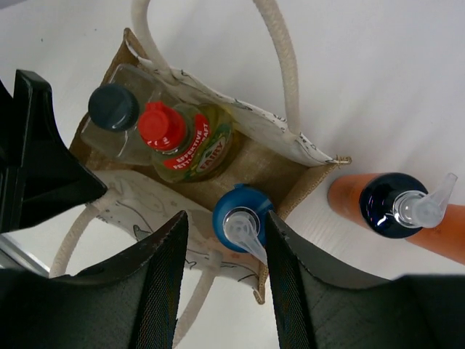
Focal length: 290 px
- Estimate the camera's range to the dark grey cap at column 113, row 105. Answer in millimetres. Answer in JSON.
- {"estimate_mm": 206}
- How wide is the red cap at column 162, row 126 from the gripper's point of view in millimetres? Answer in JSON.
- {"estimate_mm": 31}
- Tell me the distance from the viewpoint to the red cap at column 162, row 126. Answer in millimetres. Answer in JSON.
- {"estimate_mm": 179}
